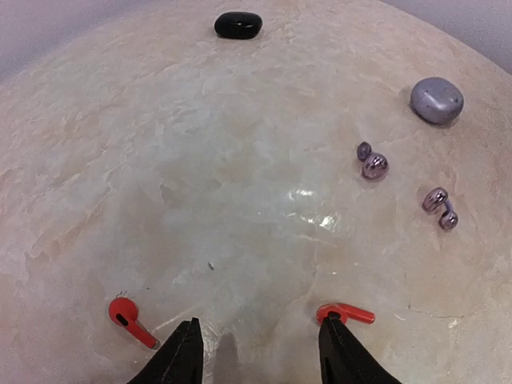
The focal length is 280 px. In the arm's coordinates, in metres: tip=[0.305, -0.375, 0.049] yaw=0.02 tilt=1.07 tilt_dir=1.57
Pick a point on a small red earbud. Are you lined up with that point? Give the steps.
Small red earbud: pixel (347, 312)
Spot straight below the gripper: (257, 341)
Error right in the picture: about 0.046 m
Error up in the picture: about 0.012 m
Picture right, in the arm's axes = (cos(yaw), sin(yaw)) = (cos(0.02), sin(0.02)) = (1.000, 0.020)
Picture up, in the arm's axes = (-sin(yaw), cos(yaw)) = (-0.020, 1.000)
Move = error right * picture right + error up * picture up = 0.046 * (1.000, 0.020) + 0.012 * (-0.020, 1.000) = (0.046, 0.013) m
Goal = tip + move = (0.305, -0.375) + (0.046, 0.013) = (0.351, -0.362) m
Length of the move = sqrt(0.046^2 + 0.013^2) = 0.048 m
Lined up (within 0.02 m)? 0.048 >= 0.02, so no
